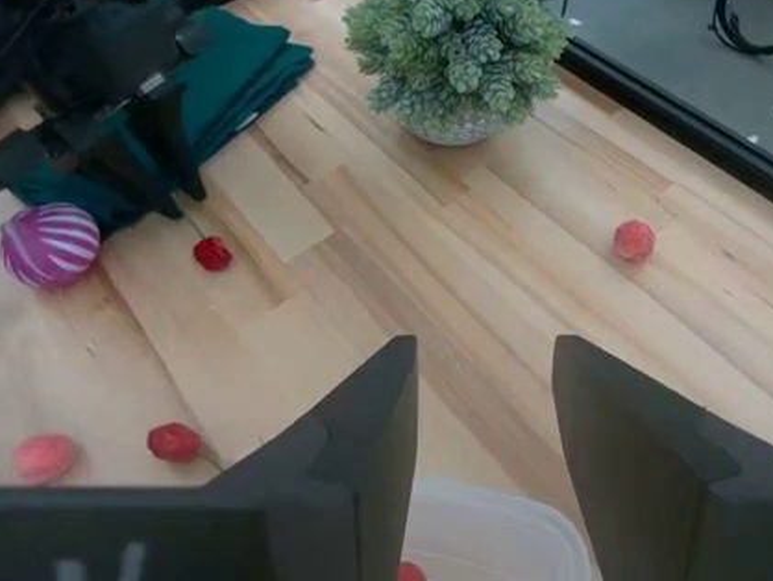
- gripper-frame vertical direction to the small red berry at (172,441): Down.
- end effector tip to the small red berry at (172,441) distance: 25.9 centimetres.
